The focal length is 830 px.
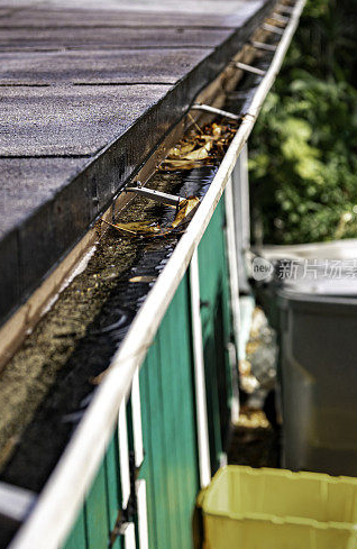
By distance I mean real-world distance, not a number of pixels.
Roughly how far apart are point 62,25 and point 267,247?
4.48m

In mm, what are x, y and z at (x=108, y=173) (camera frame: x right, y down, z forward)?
(-121, -175, 1426)

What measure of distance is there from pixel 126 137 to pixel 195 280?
3.19 meters

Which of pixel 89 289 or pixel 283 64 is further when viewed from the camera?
pixel 283 64

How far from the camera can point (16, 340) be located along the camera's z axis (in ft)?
3.42

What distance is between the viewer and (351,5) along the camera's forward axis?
54.6 feet

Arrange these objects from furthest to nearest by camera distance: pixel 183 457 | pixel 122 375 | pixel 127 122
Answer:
pixel 183 457
pixel 127 122
pixel 122 375

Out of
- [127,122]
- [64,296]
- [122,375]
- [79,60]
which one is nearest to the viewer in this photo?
[122,375]

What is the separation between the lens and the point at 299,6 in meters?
6.50

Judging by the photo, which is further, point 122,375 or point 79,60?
point 79,60

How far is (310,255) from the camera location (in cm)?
720

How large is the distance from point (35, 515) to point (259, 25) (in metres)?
4.04

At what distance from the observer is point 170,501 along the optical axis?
13.3 ft

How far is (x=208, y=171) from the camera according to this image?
1.88 metres

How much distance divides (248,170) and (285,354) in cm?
433

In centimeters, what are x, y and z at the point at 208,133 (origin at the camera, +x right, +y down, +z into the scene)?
(8, -39, 226)

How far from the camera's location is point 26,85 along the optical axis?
2105 millimetres

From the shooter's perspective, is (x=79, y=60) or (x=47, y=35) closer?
(x=79, y=60)

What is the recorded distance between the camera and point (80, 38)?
301 cm

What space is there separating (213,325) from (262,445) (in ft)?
3.70

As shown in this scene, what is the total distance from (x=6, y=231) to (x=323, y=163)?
30.3ft

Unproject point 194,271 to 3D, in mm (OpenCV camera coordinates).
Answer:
(90, -19, 4652)

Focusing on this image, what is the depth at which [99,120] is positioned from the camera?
5.40 feet
